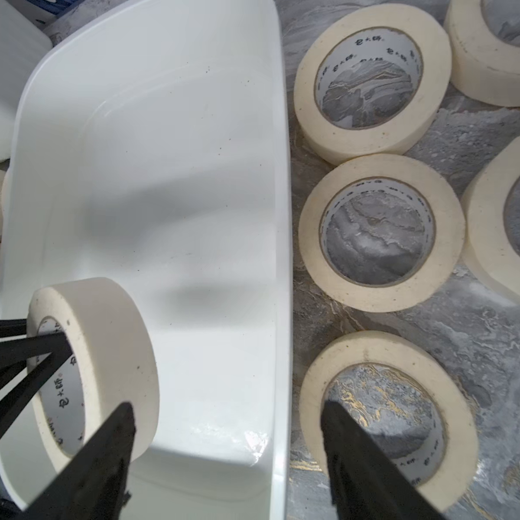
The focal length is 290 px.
The cream art tape roll at [372, 73] closer than 0.44m to the fingertips? Write 1 for yes and 0 for no. 1
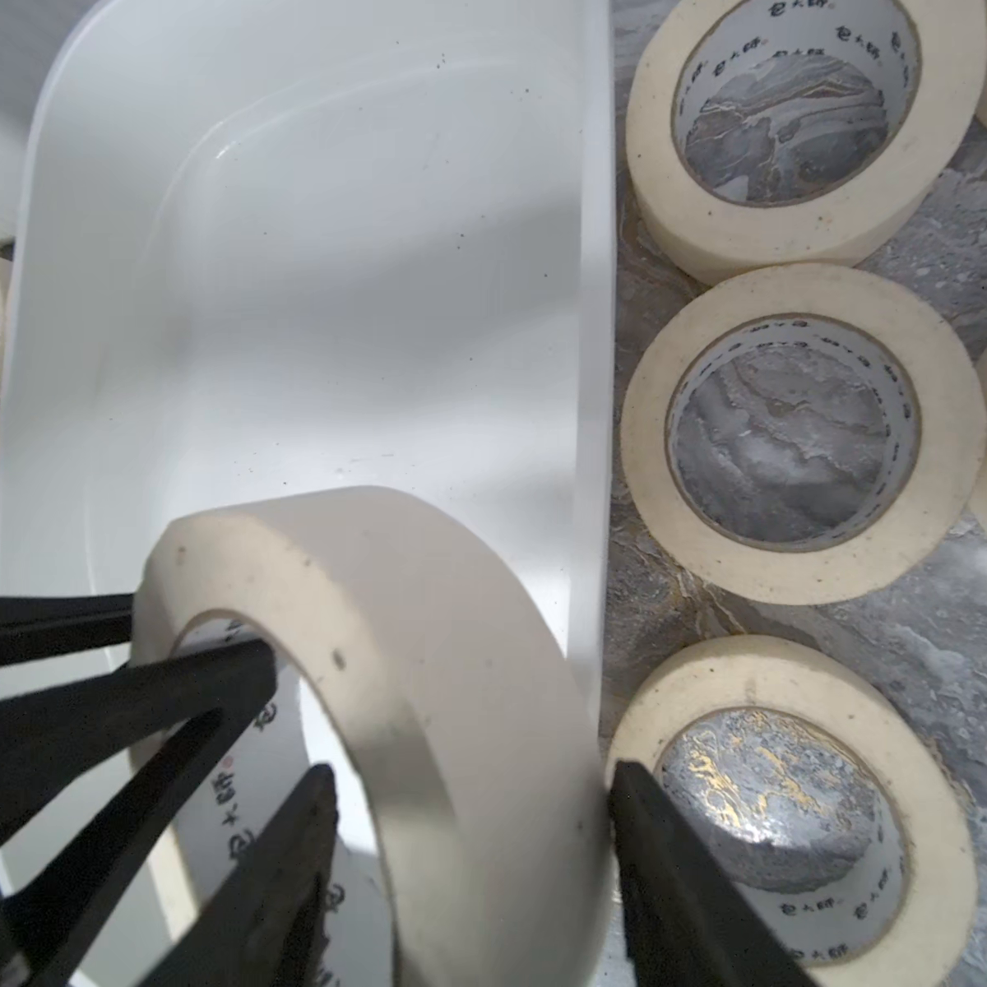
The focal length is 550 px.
The cream art tape roll at [825, 310] closer than 0.3m to the fingertips? Write 1 for yes and 0 for no. 1
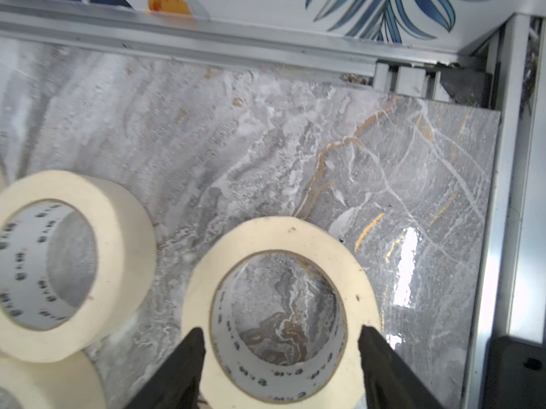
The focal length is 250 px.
The cream art tape roll at [260, 394] closer than 0.1m to the fingertips? Write 1 for yes and 0 for no. 1
